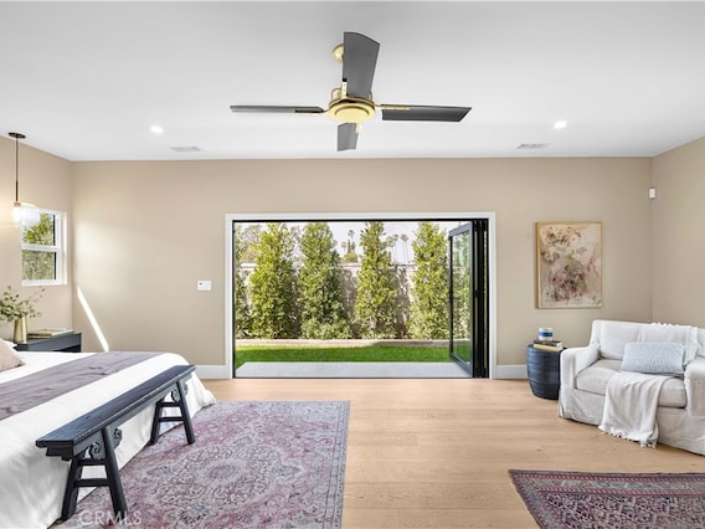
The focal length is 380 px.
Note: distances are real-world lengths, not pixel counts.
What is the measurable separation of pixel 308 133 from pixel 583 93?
2356 millimetres

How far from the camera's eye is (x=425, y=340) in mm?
6861

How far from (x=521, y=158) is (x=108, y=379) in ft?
15.2

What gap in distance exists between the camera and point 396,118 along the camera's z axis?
7.53ft

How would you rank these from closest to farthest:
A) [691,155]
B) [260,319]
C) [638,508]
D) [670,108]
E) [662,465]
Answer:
[638,508] → [662,465] → [670,108] → [691,155] → [260,319]

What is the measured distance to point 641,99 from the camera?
291 cm

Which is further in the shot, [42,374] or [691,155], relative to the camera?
[691,155]

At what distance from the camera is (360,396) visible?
3.99 m

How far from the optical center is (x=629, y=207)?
4436 millimetres

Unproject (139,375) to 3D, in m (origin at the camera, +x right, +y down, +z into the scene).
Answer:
(-1.57, 0.82, 2.88)

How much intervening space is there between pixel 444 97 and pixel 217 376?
3.95m

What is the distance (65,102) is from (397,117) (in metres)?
2.69

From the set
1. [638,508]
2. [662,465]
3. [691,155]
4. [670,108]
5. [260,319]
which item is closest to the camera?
[638,508]

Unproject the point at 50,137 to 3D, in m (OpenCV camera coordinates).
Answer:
(-3.00, -1.26, 3.89)

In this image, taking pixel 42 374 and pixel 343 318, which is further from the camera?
pixel 343 318

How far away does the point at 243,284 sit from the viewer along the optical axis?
7.19m

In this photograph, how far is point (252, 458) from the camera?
8.76ft

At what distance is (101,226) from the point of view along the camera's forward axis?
4.76 m

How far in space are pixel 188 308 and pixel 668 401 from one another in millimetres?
4793

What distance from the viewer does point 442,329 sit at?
6854 millimetres

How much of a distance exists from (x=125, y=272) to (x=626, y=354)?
542 cm

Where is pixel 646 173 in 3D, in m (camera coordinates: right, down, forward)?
(3.52, -1.09, 4.44)

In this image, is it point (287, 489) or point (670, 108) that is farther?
point (670, 108)
